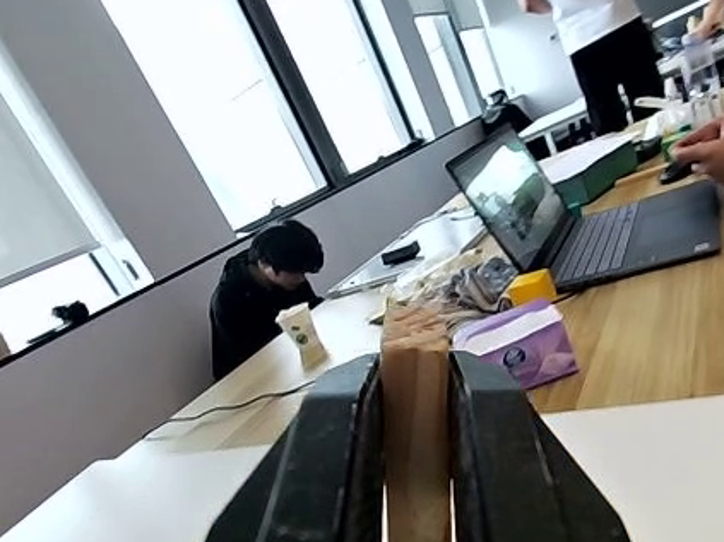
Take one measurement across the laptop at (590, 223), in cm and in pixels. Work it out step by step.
Real span ≈ 33.1 cm
Edge pixels: (462, 190), (708, 255)
Span in the image = sqrt((708 - 462)^2 + (255 - 190)^2) = 254 px
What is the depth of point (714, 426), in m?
0.37
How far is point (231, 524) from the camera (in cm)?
6.2
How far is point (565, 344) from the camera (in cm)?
54.4
